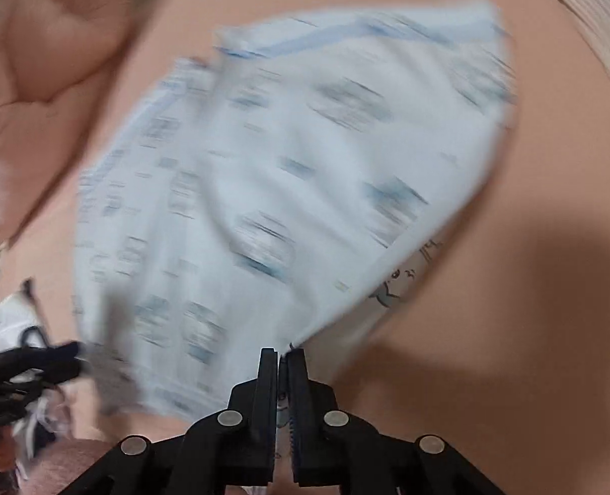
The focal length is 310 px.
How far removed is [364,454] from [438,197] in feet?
0.413

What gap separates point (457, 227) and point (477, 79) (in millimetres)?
97

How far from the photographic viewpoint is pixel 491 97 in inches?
5.66

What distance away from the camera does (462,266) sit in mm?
145

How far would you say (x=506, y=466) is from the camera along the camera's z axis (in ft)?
0.354

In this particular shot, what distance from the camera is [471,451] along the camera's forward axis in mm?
120

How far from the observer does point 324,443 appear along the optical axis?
6.9 centimetres

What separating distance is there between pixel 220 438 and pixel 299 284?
0.346 ft

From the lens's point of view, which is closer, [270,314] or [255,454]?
[255,454]

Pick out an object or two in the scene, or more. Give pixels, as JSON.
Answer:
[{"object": "pink pillow", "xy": [18, 102]}, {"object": "shorts", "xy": [280, 178]}]

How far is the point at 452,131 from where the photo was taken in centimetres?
14.8

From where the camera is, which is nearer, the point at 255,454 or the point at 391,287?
the point at 255,454

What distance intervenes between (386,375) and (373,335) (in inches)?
0.89

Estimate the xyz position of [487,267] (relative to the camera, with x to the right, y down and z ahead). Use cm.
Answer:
(9.3, 0.7, 13.9)

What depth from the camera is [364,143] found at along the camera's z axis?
0.162 meters

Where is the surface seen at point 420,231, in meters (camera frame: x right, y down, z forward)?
(0.057, -0.009, 0.147)

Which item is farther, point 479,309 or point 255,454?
point 479,309

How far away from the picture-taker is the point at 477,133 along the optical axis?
0.144 m
